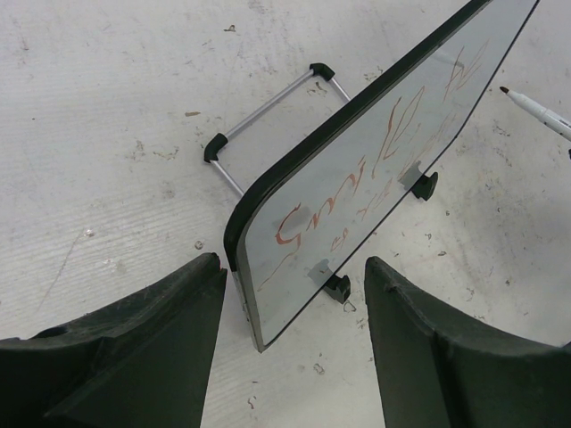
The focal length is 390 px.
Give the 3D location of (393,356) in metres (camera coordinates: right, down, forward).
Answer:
(0.027, 0.036, 0.095)

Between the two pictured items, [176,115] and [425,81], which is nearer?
[425,81]

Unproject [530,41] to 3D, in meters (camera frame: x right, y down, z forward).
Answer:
(0.334, -0.235, 0.506)

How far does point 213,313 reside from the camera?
0.133 metres

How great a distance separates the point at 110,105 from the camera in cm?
30.5

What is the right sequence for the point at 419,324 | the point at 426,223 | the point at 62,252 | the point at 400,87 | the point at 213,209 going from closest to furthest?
1. the point at 419,324
2. the point at 400,87
3. the point at 62,252
4. the point at 213,209
5. the point at 426,223

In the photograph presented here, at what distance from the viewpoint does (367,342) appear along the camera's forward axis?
0.344 m

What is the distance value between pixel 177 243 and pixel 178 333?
212mm

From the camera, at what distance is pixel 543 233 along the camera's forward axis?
44.9 cm

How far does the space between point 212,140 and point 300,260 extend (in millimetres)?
164

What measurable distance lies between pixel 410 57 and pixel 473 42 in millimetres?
67

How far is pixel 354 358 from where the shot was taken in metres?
0.337

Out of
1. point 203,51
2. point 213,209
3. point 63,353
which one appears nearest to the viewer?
point 63,353

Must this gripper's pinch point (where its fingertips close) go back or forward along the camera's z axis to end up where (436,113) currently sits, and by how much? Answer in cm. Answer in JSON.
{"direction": "forward", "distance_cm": 8.5}

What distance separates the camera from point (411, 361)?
77 millimetres

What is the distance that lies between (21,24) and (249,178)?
0.660ft

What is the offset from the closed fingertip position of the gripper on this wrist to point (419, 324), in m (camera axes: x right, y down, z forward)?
(0.026, 0.004, -0.070)

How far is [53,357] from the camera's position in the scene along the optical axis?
0.052m

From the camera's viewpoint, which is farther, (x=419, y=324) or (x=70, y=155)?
(x=70, y=155)

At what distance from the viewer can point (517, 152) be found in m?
0.458

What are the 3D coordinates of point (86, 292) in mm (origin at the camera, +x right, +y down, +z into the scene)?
(-139, 56, 277)

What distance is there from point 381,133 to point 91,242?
223 mm

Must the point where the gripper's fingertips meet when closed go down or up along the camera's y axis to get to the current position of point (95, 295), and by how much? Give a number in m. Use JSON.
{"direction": "down", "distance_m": 0.039}

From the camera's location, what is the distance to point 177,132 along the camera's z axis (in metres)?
0.319

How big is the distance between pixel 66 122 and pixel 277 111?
168mm

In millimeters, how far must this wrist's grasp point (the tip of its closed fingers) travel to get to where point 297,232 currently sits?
19

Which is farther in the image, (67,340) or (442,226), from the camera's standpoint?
(442,226)
